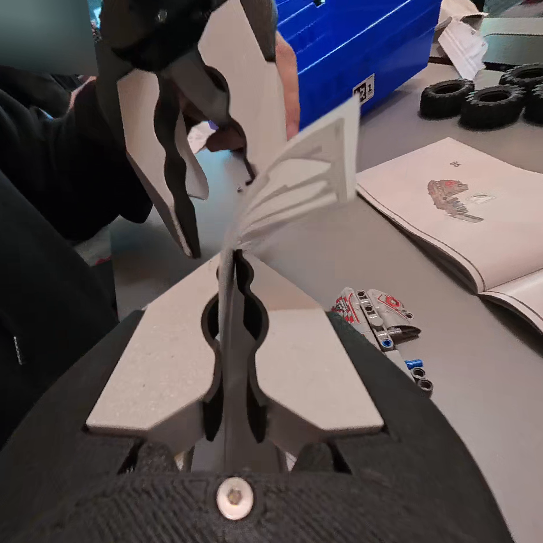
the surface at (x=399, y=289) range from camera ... 10 in
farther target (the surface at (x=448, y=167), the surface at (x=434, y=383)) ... the surface at (x=448, y=167)
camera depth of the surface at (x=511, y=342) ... 9 in
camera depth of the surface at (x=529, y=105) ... 15 in
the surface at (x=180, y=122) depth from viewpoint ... 7 in
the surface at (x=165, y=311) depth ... 4 in
